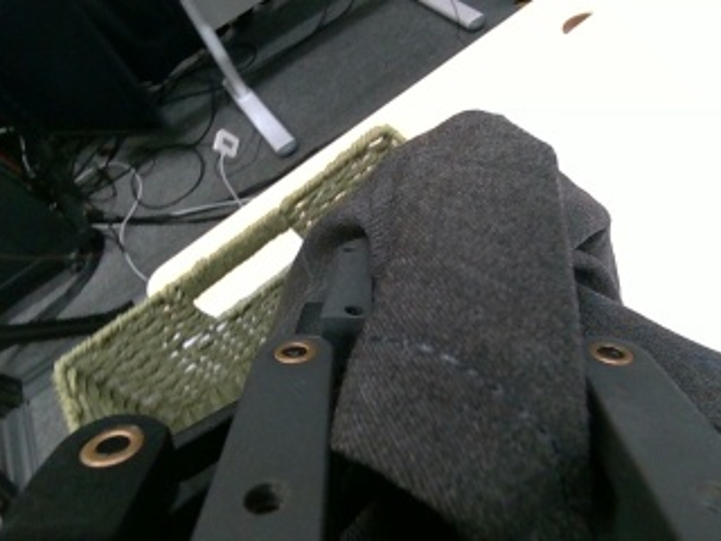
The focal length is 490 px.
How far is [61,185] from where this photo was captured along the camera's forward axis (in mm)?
1651

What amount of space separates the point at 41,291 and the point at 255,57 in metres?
1.096

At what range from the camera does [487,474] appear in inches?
2.36

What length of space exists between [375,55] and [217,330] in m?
1.533

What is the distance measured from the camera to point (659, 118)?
1.345 feet

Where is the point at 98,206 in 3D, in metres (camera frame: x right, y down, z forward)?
(-0.866, -0.213, 1.670)

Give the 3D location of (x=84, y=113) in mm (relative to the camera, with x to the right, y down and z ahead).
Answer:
(-880, -502, 1613)

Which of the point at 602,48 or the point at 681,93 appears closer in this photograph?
the point at 681,93

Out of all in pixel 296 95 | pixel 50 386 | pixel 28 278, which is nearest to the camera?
pixel 50 386

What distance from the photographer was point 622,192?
382 millimetres

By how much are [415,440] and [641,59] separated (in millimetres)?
520

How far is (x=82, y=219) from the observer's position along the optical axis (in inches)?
61.21

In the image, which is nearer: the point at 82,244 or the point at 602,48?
the point at 602,48

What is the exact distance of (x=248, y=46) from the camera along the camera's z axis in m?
1.928

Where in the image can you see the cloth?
(476, 260)

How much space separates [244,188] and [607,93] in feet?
3.984

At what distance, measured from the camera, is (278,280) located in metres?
0.358

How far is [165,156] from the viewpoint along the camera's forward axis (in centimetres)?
170.5
